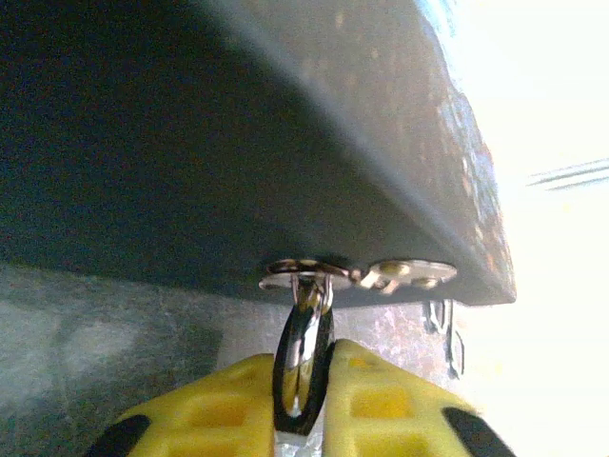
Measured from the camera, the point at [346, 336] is 175 mm away.
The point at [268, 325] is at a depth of 130 mm.
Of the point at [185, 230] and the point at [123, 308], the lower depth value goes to the point at [185, 230].
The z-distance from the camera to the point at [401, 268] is 74 mm.
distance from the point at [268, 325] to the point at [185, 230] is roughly 76 mm
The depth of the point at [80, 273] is 80 mm.
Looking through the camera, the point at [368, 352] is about 86 mm away.
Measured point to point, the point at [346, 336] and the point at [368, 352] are 92 mm apart.
